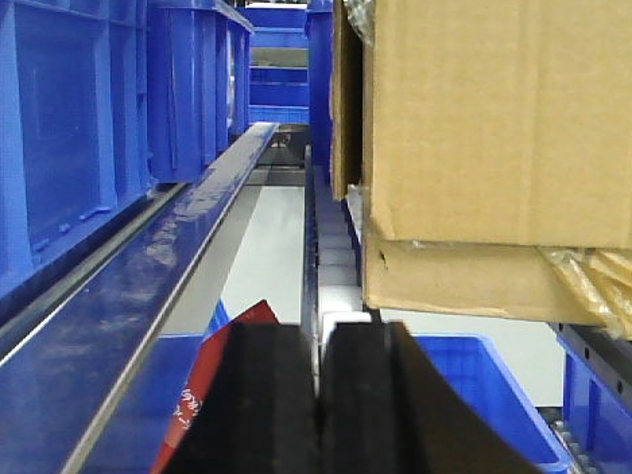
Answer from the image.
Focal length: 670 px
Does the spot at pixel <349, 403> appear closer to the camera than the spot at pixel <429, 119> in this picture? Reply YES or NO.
YES
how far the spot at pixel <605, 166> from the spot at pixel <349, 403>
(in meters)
0.223 metres
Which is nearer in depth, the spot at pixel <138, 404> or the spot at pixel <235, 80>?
the spot at pixel <138, 404>
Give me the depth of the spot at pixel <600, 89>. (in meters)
0.264 metres
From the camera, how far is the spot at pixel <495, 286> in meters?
0.303 metres
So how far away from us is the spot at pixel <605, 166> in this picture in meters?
0.273 metres
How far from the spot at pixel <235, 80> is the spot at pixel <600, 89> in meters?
0.602 metres
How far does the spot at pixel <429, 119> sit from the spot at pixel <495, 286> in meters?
0.085 metres
